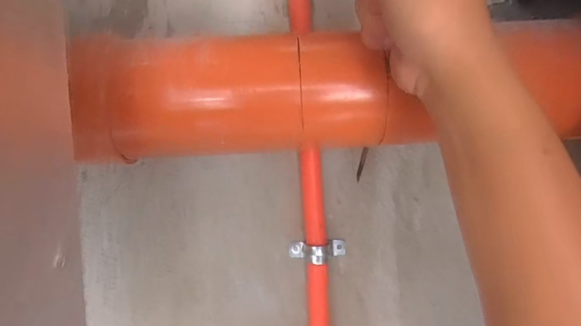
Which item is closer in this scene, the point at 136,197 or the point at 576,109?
the point at 576,109

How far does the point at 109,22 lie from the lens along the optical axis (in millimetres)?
504

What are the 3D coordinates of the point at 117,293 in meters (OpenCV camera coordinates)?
(-0.224, 0.168, 0.512)

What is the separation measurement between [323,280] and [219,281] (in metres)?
0.134

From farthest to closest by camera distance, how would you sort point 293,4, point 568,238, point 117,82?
1. point 293,4
2. point 117,82
3. point 568,238

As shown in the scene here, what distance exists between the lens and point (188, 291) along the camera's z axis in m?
0.508

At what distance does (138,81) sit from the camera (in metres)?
0.311

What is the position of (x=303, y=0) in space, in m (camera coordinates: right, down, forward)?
(0.015, -0.192, 0.467)

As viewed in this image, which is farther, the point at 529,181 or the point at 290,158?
the point at 290,158

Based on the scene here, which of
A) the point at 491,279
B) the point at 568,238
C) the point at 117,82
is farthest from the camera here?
the point at 117,82

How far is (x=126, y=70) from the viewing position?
0.313 m

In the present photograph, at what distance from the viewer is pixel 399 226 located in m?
0.489

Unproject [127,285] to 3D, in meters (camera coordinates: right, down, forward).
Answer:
(-0.209, 0.158, 0.510)

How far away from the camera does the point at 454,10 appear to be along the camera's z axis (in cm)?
20.7

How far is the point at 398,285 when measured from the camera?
49.2 centimetres

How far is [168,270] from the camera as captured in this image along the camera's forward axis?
0.506m

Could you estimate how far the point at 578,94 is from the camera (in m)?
0.334

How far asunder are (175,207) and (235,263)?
105 millimetres

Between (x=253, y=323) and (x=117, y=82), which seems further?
(x=253, y=323)

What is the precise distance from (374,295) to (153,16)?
0.447 meters

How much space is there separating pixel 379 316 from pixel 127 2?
0.506m

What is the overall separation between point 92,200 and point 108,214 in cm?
2.7

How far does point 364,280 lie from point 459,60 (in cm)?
35.0
